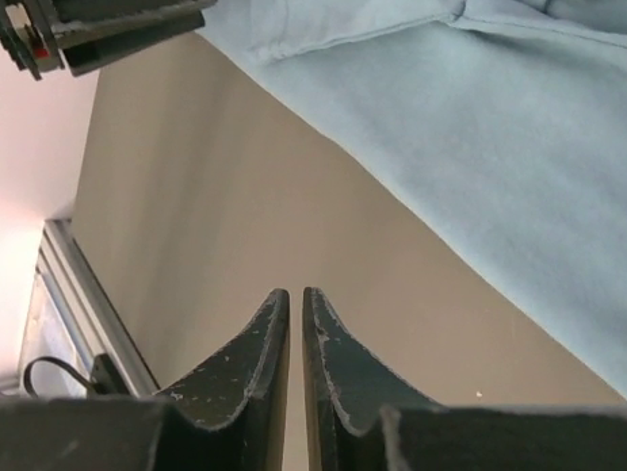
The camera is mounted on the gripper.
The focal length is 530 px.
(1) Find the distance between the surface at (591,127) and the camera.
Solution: about 186 millimeters
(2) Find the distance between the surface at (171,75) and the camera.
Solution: about 402 millimeters
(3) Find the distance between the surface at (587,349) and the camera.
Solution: about 196 millimeters
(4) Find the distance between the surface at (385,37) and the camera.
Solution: about 242 millimeters
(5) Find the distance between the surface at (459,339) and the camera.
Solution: about 239 millimeters
